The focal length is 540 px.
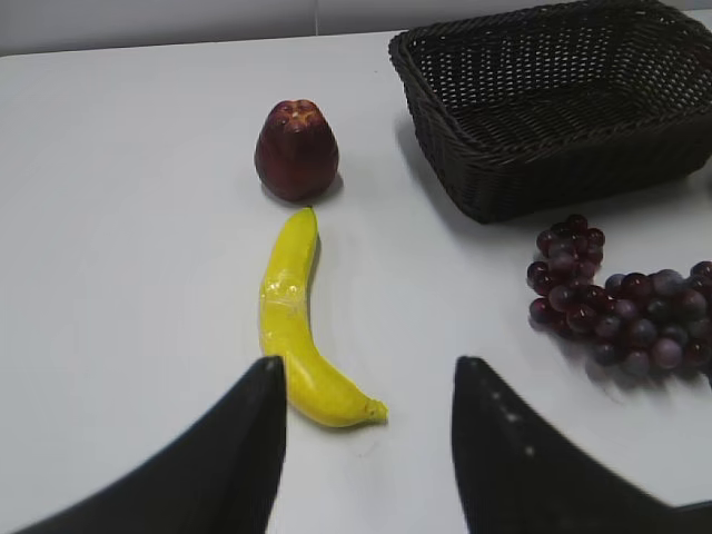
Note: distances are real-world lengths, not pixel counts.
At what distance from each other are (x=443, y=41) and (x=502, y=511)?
500mm

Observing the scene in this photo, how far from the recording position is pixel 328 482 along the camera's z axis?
33.6 cm

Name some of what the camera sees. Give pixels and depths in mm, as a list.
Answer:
- white table (134, 223): 472 mm
- dark woven wicker basket (556, 100): 583 mm

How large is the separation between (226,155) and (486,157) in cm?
26.2

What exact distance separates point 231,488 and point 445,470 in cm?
29.2

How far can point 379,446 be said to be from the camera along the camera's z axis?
34.9 centimetres

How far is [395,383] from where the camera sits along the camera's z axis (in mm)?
378

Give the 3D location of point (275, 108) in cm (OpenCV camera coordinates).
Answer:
(-7.0, -11.8, 45.3)

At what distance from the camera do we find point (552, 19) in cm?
54.8

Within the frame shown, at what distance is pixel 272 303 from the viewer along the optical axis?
0.382 meters

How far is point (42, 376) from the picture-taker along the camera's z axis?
37.8cm

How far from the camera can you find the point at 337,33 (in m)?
0.742

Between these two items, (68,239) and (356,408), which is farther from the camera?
(68,239)

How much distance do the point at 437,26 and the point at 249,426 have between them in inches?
20.11

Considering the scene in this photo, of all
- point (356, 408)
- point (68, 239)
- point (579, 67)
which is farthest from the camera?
point (579, 67)

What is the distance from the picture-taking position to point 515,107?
0.575 m

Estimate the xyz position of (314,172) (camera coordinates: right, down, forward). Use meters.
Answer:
(-0.039, -0.067, 0.467)
